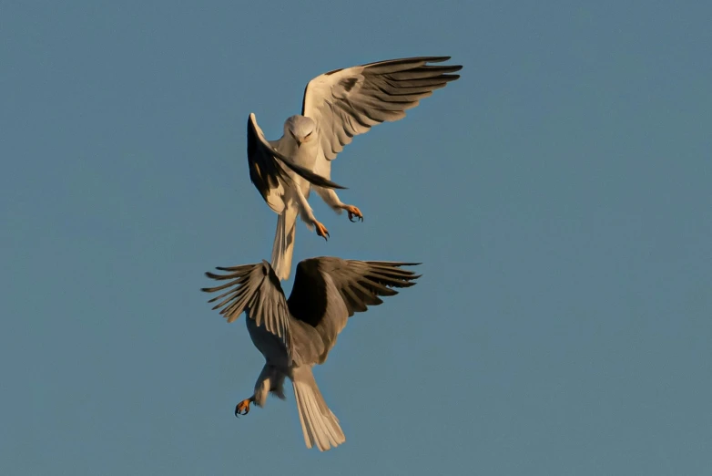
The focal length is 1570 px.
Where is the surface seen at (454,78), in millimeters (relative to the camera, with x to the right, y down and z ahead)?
(1440, -2316, 22828)

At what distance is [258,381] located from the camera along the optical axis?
21547 millimetres

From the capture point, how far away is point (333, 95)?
74.5ft

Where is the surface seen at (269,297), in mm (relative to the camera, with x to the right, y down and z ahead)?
(-1155, 792, 20797)

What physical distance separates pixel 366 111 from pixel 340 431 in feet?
15.5

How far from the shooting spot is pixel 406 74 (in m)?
22.9

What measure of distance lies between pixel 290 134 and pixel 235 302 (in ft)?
8.27

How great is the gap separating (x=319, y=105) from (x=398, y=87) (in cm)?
124

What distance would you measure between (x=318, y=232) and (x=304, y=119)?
1.54 m

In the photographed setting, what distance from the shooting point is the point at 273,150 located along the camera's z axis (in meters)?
20.8

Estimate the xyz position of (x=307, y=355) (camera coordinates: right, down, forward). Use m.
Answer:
(-0.68, 1.62, 21.70)

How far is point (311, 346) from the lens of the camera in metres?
21.8

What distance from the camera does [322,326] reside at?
22.0 metres

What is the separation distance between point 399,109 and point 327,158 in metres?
1.34

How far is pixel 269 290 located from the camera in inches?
819

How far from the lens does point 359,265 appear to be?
22.5m

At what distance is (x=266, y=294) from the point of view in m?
20.8

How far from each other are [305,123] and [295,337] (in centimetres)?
295
